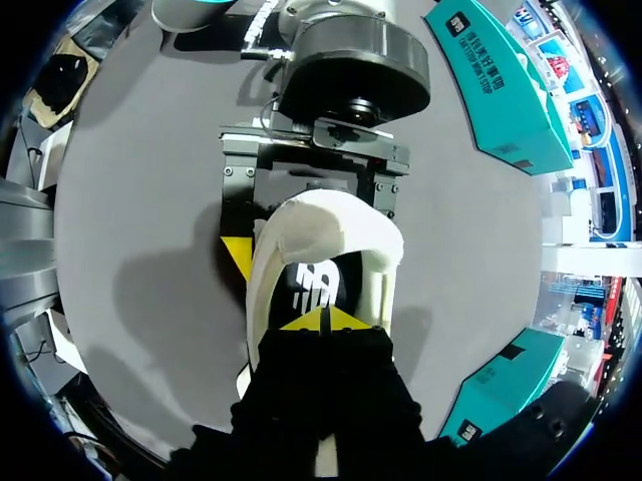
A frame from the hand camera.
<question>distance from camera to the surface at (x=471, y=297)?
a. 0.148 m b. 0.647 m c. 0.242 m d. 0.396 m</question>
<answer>c</answer>
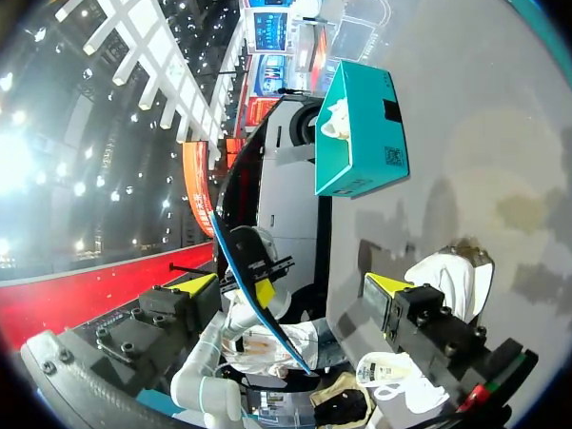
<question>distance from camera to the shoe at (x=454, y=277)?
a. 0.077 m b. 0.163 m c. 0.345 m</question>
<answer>b</answer>
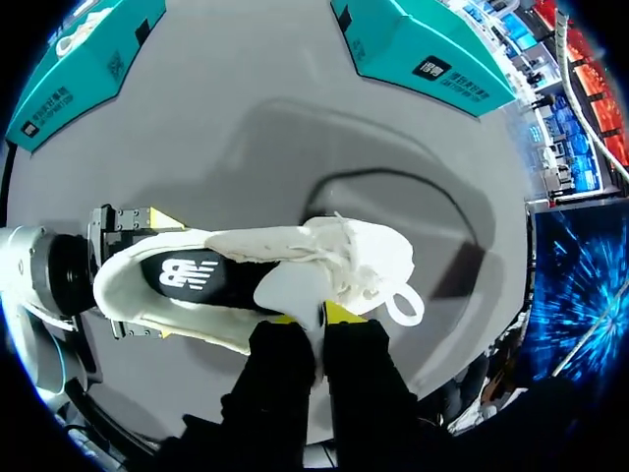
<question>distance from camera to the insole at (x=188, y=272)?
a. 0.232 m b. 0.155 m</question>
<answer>b</answer>
